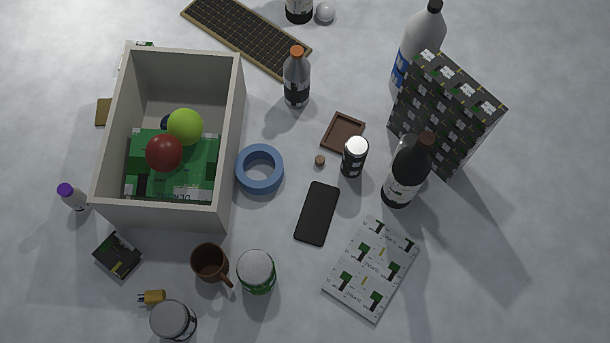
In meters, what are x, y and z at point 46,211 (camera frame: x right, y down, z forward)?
(-0.599, 0.094, 1.155)

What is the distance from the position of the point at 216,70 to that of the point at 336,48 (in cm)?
34.9

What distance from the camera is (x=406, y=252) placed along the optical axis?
112.1cm

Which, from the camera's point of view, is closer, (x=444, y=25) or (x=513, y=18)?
(x=444, y=25)

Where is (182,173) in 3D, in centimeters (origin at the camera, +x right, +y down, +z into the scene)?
(-27.6, 0.4, 112.0)

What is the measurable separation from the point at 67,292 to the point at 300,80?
2.287 feet

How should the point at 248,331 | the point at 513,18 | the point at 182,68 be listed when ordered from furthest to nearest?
the point at 513,18, the point at 182,68, the point at 248,331

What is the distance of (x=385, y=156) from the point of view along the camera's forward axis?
4.021ft

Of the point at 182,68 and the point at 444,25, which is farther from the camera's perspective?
the point at 182,68

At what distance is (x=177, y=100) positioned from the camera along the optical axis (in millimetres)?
1271

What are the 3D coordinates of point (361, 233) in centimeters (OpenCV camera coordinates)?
(12.8, 14.2, 113.6)

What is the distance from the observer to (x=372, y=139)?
1.243m

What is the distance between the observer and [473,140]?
998 millimetres

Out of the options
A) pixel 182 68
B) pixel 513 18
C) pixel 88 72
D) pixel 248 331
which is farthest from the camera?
pixel 513 18

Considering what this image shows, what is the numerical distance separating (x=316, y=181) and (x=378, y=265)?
0.801ft

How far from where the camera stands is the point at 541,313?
108.8 centimetres

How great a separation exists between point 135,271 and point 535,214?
3.055 ft

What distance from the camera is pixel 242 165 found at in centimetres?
115.7

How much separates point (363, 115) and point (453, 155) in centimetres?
27.1

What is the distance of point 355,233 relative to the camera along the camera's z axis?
1.149 metres

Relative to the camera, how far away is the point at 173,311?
96.9cm

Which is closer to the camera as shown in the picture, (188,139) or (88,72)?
(188,139)

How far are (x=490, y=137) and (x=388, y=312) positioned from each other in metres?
0.512
